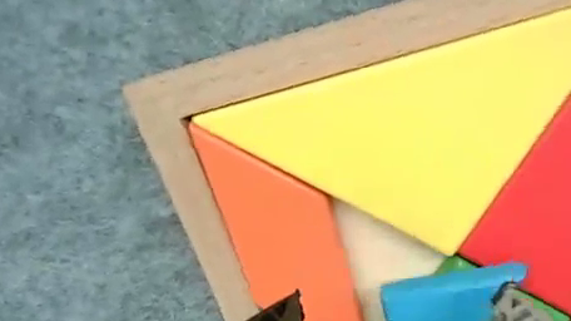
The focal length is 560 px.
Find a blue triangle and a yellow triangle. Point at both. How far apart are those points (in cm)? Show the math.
Blue triangle: at (437, 312), depth ≈ 13.6 cm
Yellow triangle: at (415, 137), depth ≈ 12.4 cm
Gap across the image ≈ 4.1 cm
Depth gap = 13.6 − 12.4 = 1.2 cm
Total distance = √(gap across the image² + depth gap²) = √(4.1² + 1.2²) = 4.3 cm
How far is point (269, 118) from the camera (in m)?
0.124
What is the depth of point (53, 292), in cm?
15.6
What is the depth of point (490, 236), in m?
0.134
